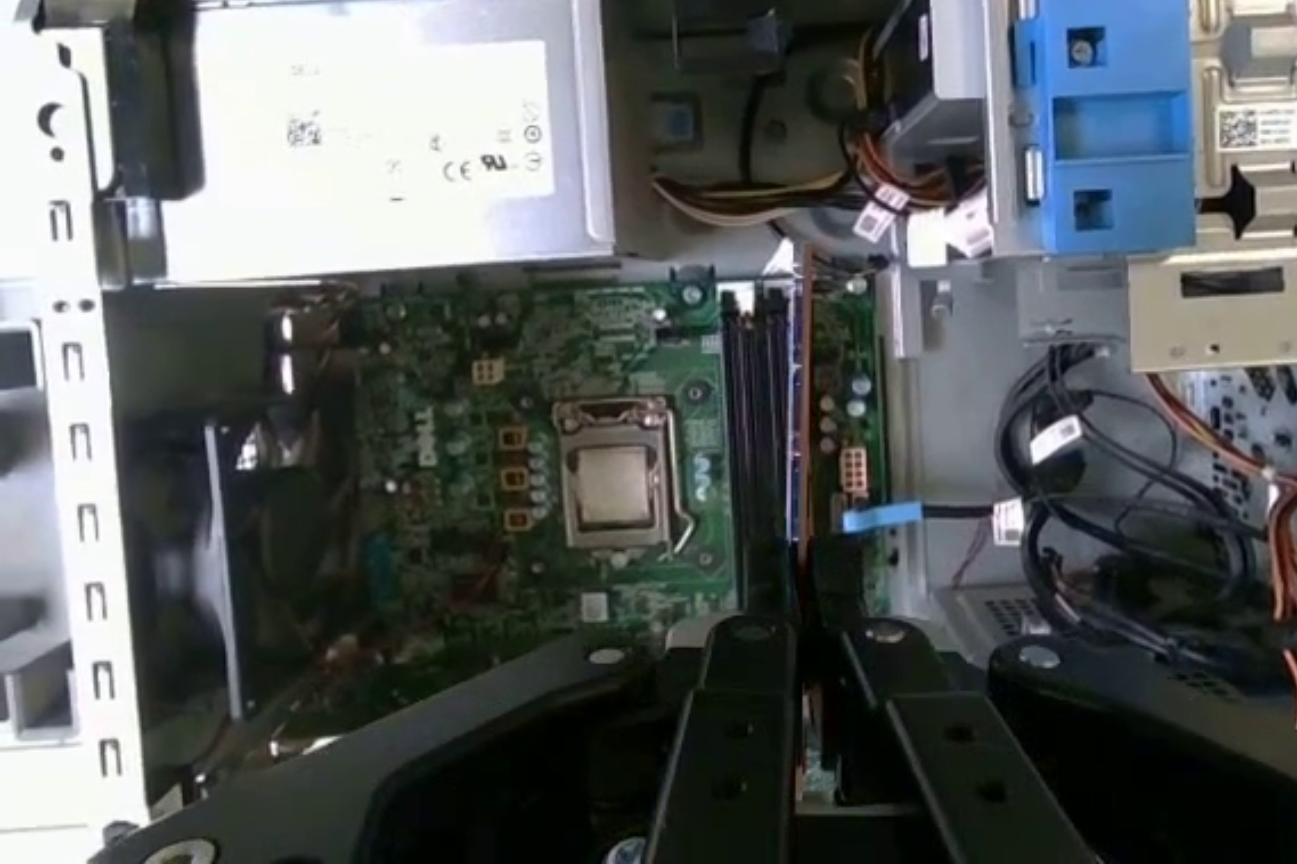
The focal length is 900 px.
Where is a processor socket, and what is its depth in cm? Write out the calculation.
Pixel: (616, 443)
Edge pixels: (611, 400), (624, 547)
Size in pixels = sqrt((624 - 611)^2 + (547 - 400)^2) = 148 px
Actual size ≈ 6.6 cm
Distance from the camera = focal length * actual size / size in pixels = 900 * 6.6 / 148 = 40.1 cm
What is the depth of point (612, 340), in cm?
39.8
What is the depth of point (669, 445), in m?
0.40
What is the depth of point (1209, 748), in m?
0.09
